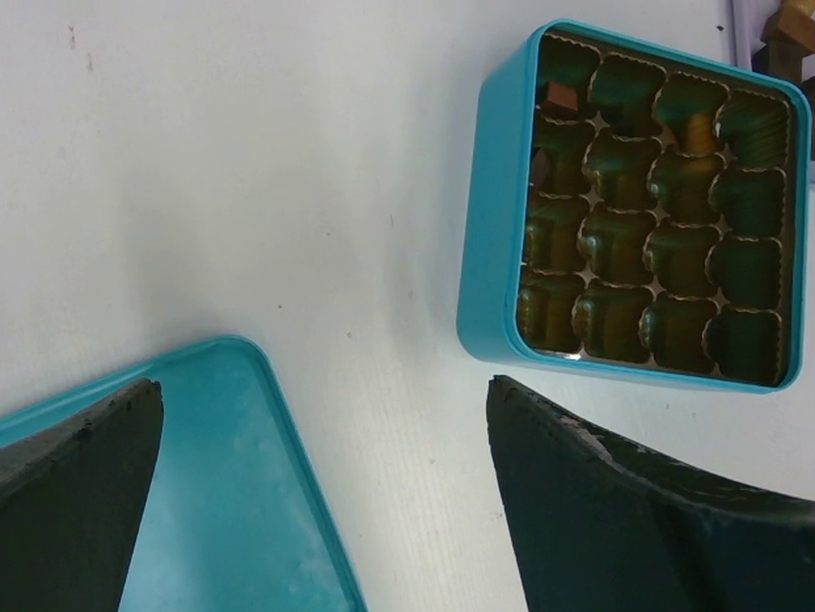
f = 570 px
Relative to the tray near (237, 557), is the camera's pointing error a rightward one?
yes

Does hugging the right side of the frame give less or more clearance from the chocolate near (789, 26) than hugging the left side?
less

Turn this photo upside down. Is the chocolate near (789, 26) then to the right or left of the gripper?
left

